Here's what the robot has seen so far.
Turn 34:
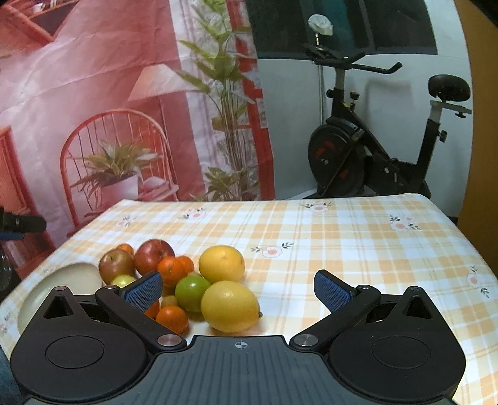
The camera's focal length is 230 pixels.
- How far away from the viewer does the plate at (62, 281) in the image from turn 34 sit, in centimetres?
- 33.8 centimeters
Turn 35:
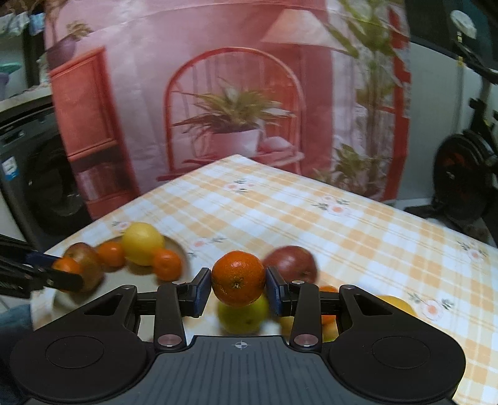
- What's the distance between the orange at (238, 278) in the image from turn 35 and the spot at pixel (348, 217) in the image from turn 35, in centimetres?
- 27.8 centimeters
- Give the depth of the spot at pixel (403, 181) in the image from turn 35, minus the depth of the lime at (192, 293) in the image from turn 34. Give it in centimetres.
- 86.2 centimeters
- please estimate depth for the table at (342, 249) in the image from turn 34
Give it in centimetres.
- 32.5 centimeters
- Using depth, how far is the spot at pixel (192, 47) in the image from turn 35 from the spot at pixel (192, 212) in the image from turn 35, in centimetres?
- 44.7 centimeters
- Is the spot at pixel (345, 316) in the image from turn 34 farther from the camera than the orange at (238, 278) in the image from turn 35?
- nope
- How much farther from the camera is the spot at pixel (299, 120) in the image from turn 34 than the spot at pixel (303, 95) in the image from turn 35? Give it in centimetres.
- 84.6 centimeters
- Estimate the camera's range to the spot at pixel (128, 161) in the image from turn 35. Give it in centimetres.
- 61.5 centimeters
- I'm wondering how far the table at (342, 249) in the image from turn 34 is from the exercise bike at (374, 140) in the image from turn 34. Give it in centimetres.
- 95.9 centimeters
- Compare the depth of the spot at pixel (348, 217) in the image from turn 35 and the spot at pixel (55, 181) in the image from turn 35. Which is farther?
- the spot at pixel (55, 181) in the image from turn 35
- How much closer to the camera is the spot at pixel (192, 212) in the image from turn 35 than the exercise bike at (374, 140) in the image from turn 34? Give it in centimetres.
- 58.8 centimeters
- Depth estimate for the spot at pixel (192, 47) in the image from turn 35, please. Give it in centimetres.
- 48.2 centimeters
